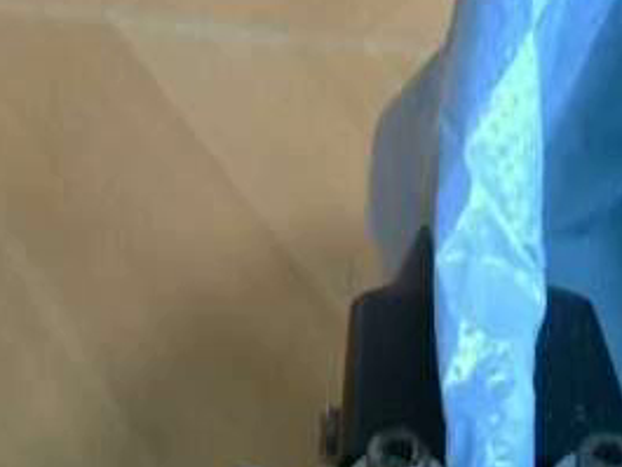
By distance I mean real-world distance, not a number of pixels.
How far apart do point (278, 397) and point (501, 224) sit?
0.398 m

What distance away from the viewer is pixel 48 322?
1.635 feet

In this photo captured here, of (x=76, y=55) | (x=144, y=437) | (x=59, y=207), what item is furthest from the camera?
(x=76, y=55)

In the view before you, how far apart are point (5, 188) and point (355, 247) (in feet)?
0.780

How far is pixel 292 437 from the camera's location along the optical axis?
471 millimetres

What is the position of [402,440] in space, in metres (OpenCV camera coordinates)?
(0.012, 0.020, 0.095)

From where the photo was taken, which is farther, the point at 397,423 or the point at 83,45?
the point at 83,45

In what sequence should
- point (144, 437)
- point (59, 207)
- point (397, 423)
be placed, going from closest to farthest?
point (397, 423) < point (144, 437) < point (59, 207)

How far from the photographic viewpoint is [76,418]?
47.2cm

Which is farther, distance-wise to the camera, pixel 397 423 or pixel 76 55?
pixel 76 55

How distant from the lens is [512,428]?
0.093m

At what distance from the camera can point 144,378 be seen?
0.485 m

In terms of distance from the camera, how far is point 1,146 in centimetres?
55.4

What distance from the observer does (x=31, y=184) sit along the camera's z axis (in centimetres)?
54.2

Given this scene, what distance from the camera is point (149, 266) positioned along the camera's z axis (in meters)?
0.518

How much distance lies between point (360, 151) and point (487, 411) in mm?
477

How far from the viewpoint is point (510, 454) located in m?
0.092

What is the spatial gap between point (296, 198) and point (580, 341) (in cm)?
43.9

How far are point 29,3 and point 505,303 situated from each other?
58.5 cm

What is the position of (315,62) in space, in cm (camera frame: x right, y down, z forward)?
(0.5, -10.0, 60.2)

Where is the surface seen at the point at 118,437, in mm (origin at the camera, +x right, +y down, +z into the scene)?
(-114, 92, 468)

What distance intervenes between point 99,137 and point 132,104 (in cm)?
3.1
